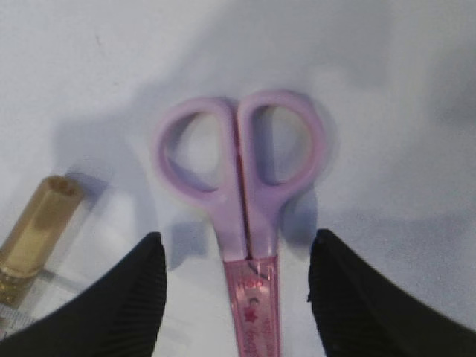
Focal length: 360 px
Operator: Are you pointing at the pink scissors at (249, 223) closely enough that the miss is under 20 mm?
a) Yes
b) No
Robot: a
